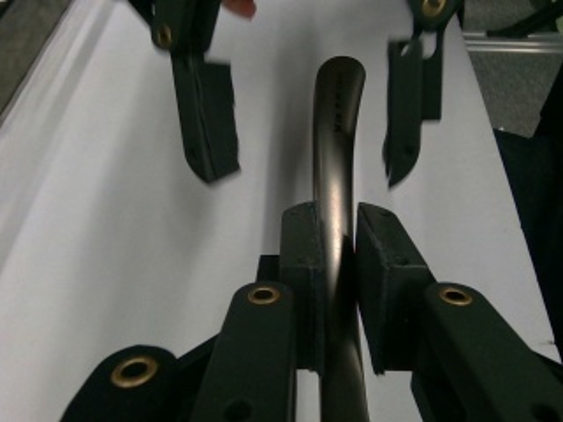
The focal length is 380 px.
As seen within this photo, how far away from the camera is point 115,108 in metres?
0.218

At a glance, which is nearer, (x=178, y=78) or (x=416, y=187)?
(x=178, y=78)

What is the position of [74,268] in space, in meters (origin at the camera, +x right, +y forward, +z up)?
(-0.090, 0.172, -0.025)

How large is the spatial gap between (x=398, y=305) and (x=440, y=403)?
0.018 metres

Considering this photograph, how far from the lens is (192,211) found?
182 millimetres

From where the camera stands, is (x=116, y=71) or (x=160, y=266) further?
(x=116, y=71)

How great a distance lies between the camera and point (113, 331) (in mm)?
158

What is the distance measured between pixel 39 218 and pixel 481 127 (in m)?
0.225

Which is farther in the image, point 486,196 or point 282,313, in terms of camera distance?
point 486,196

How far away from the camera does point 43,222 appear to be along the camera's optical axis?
18.4 centimetres

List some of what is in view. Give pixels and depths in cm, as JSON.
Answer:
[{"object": "slim metal utensil", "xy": [336, 113], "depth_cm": 11.5}]

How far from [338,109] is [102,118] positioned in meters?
0.153

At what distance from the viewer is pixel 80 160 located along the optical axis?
7.92 inches

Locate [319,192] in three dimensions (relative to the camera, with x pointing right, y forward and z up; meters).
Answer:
(0.010, 0.103, 0.005)

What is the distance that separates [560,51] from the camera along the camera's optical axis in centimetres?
104.6

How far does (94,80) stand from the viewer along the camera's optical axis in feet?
0.755

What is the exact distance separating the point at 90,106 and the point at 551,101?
0.409m

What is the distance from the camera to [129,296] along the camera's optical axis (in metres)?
0.164
